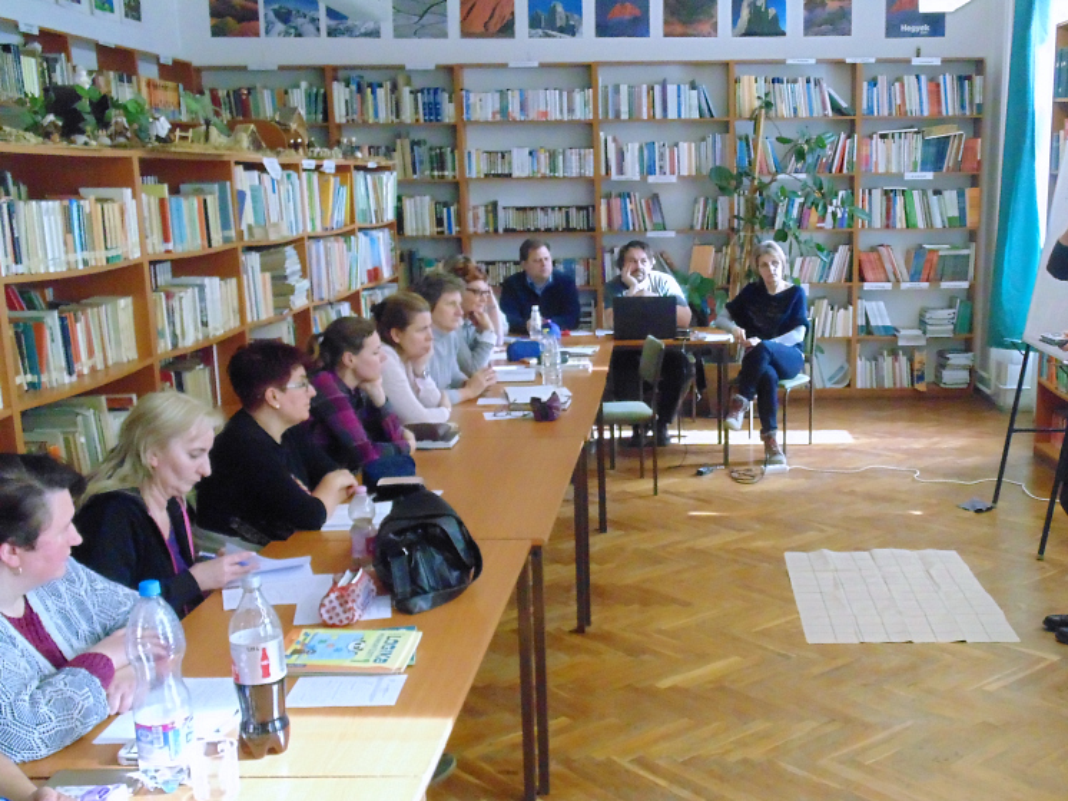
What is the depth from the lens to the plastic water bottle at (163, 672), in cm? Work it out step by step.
Opposite edges: (149, 580), (171, 791)
Real span across the view ≈ 33.0 cm
Span in the image = √((171 − 149)² + (791 − 580)²) = 212 px
Focal length ≈ 1260 px
Distance from the camera = focal length × real span / span in the image = 1260 × 33.0 / 212 = 196.1 cm
